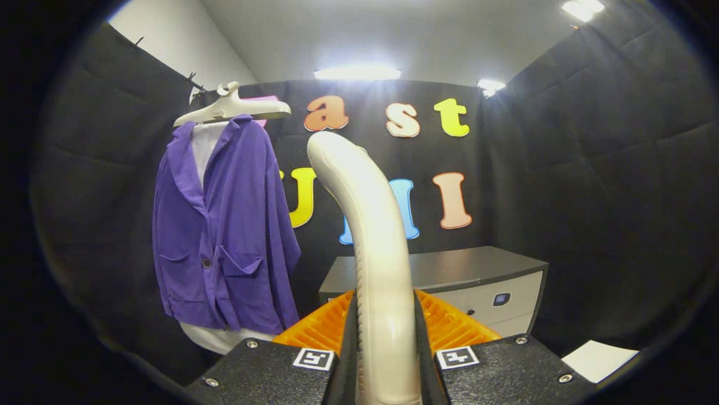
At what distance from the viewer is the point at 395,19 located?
1.75 metres

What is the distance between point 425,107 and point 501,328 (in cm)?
120.6

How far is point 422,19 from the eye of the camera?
1.70 metres

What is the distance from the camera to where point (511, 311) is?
415mm

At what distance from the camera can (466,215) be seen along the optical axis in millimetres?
1022

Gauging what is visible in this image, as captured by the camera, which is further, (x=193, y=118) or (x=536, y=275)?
(x=193, y=118)

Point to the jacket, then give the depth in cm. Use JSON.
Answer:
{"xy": [226, 224], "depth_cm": 45.7}

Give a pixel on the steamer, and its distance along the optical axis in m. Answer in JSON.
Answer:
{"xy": [368, 238], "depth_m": 0.129}

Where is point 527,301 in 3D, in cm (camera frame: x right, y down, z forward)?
(38.7, 28.2, 41.0)

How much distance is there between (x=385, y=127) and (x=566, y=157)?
86.3 centimetres

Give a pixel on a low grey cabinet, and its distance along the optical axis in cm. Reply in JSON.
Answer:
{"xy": [471, 277], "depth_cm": 45.5}

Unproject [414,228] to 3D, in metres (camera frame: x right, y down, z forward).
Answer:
(0.242, 0.133, 1.028)

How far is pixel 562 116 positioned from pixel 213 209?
1146 millimetres

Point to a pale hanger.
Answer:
(233, 108)

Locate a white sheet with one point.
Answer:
(599,359)

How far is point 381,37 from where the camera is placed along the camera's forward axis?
2.09 meters

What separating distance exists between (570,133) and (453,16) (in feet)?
7.22

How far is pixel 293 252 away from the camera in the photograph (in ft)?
1.77

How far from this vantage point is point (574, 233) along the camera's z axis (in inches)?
22.09

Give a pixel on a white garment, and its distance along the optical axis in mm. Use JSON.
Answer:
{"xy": [203, 150], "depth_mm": 495}

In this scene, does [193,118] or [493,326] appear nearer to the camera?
[493,326]

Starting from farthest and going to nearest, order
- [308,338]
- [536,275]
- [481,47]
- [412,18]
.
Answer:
[481,47], [412,18], [536,275], [308,338]

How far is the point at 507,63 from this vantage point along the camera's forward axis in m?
2.23
